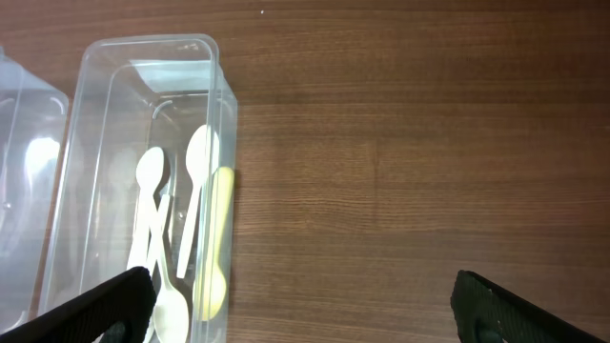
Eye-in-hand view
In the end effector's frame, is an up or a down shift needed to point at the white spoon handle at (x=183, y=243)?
down
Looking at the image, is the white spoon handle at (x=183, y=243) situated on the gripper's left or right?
left
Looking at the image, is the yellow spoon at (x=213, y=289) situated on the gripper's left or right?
left
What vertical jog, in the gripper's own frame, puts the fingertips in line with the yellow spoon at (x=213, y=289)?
down: 0.169 metres
